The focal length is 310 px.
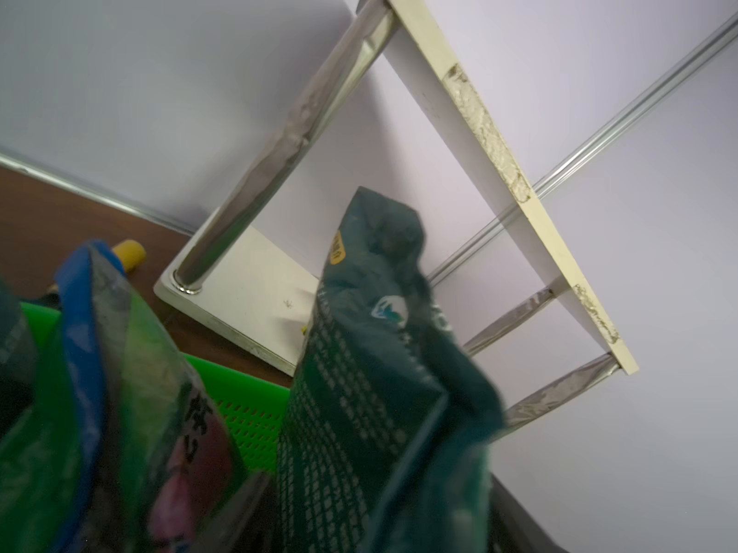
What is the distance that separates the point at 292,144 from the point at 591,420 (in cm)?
68.6

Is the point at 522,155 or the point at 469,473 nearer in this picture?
the point at 469,473

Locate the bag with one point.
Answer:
(357, 383)

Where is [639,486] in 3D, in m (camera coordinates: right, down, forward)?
(0.476, 0.345, 0.526)

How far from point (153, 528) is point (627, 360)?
48.4 centimetres

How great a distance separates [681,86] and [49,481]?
3.311ft

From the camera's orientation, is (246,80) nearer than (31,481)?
No

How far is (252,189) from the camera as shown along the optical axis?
0.251m

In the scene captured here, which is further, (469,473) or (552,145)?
(552,145)

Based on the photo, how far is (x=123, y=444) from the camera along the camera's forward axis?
8.4 cm

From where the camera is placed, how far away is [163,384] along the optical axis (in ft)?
0.308

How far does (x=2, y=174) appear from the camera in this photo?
30.4 centimetres

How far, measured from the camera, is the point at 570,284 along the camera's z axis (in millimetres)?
326

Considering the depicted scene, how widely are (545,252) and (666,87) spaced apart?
65.2cm

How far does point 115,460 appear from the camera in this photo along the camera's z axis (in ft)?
0.273

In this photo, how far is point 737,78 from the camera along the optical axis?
0.618 meters

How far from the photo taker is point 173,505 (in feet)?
0.270

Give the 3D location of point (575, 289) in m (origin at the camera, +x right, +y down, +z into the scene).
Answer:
(0.218, 0.014, 0.329)
